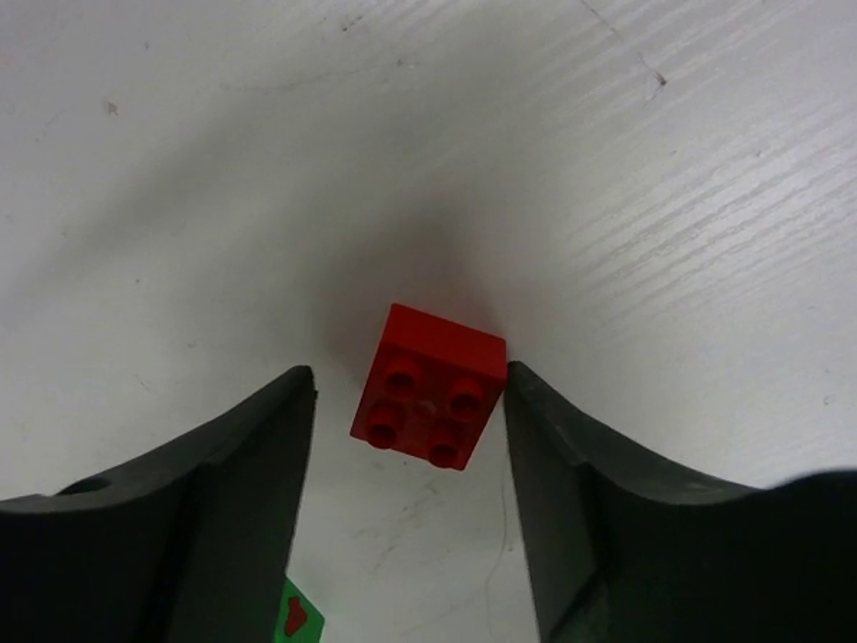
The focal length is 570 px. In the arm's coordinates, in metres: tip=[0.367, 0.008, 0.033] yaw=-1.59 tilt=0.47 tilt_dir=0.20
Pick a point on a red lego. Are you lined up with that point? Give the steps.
Red lego: at (436, 377)
Going straight down, the gripper lands at: (408, 375)
Offset right in the image ~ 0.009 m
Offset up in the image ~ 0.006 m
Image right, in the arm's axes = (cos(yaw), sin(yaw)) = (cos(-1.59), sin(-1.59)) = (-0.019, -1.000)
Image up, in the arm's axes = (-sin(yaw), cos(yaw)) = (1.000, -0.019)
Move = offset right * image right + offset up * image up = 0.009 * (-0.019, -1.000) + 0.006 * (1.000, -0.019) = (0.006, -0.009) m
New position = tip + move = (0.367, 0.008) + (0.006, -0.009) = (0.373, -0.001) m
Distance to move = sqrt(0.006**2 + (-0.009)**2) = 0.011 m
Lined up (within 0.02 m)? 0.011 < 0.02, so yes
